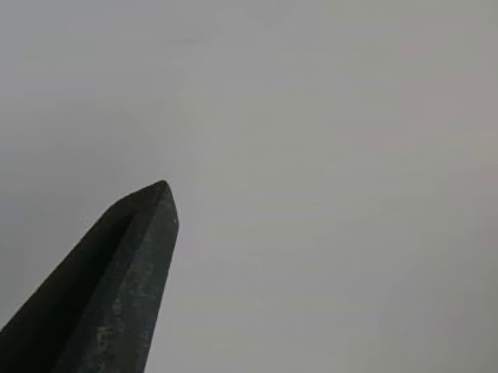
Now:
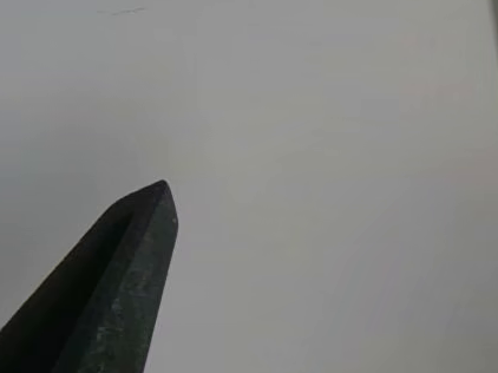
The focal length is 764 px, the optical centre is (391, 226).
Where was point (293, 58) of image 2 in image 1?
[332, 91]
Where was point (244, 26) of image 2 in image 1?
[289, 60]
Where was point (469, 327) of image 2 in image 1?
[488, 353]
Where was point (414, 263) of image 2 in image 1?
[438, 289]
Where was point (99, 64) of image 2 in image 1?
[154, 89]
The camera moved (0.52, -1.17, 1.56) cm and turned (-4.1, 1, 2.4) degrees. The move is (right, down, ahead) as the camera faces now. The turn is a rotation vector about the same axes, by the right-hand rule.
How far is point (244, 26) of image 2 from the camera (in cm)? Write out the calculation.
Match in image 1: (289, 60)
Lens distortion: small
Corrected for the turn = (289, 60) rotated by (4.1, -1, -2.4) degrees = (265, 6)
Disparity in x = 265 - 244 = 21 px
Pixels from centre = 265 - 391 = -126 px
Depth = (focal length · move right - pixels from centre · move ahead) / disparity = (764 · 0.52 - (-126) · 1.56) / 21 = (397.28 - (-196.56)) / 21 = 593.84 / 21 = 28.3 cm
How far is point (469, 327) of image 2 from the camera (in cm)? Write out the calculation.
Match in image 1: (488, 353)
Lens distortion: small
Corrected for the turn = (488, 353) rotated by (4.1, -1, -2.4) degrees = (478, 293)
Disparity in y = 293 - 327 = -34 px
Pixels from centre = 293 - 226 = 67 px
Depth = (focal length · move down - pixels from centre · move ahead) / disparity = (764 · (-1.17) - 67 · 1.56) / (-34) = (-893.88 - 104.52) / (-34) = -998.4 / (-34) = 29.4 cm
